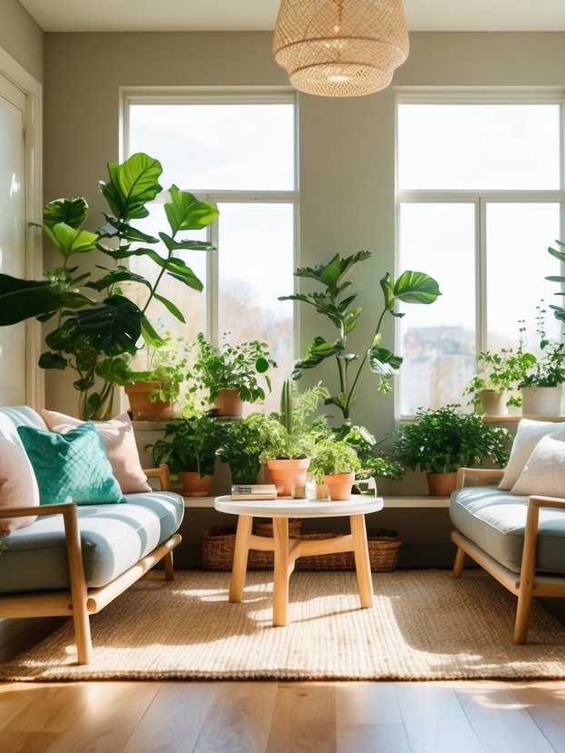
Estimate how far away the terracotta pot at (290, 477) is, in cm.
436.7
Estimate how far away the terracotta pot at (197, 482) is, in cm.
546.1
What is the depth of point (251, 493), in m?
4.238
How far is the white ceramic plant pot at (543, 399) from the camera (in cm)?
552.0
